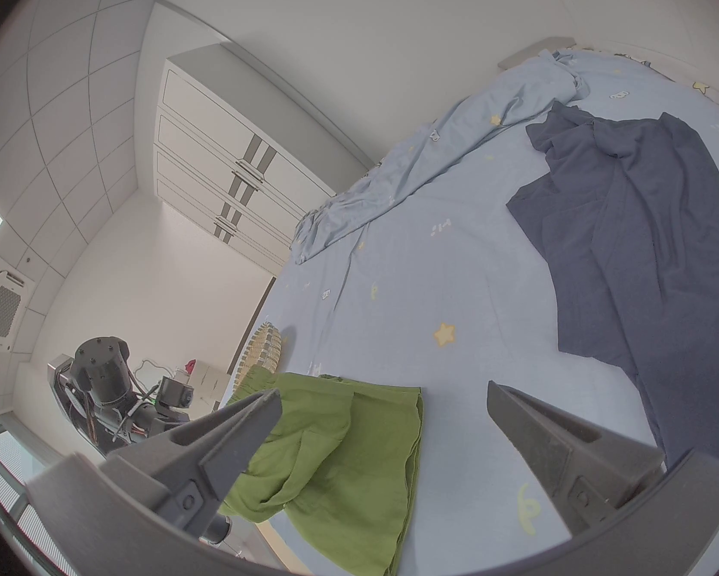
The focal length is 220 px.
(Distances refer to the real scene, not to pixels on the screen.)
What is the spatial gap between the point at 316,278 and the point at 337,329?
0.35 metres

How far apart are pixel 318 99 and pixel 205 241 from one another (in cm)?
290.8

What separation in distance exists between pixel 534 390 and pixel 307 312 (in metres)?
0.66

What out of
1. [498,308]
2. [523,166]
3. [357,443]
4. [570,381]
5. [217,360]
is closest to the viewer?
[570,381]

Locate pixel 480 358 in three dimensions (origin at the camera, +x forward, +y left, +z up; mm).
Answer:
(244, -148, -87)

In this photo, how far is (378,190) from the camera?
728 mm

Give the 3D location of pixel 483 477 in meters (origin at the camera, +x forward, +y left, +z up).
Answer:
(0.166, -0.122, -0.197)

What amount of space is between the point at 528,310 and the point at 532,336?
0.109 feet

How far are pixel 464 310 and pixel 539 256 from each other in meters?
0.13

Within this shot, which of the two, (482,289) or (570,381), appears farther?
(482,289)

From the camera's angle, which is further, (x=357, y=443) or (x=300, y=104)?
(x=300, y=104)

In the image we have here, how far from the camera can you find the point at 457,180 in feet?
1.59

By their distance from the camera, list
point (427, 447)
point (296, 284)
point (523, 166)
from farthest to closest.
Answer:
point (296, 284) > point (523, 166) > point (427, 447)

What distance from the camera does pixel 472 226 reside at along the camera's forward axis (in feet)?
1.22

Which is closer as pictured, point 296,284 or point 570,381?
point 570,381

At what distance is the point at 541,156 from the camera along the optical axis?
30.5cm

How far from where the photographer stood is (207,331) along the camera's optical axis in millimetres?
3064

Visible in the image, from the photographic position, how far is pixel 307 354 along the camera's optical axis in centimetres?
58.2

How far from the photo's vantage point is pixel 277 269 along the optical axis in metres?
2.48

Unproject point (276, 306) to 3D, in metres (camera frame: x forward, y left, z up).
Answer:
(1.105, 0.423, -0.095)

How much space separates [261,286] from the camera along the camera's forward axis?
371.2 centimetres

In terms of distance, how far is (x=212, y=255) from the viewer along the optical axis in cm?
321.0

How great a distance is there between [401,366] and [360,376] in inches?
3.65
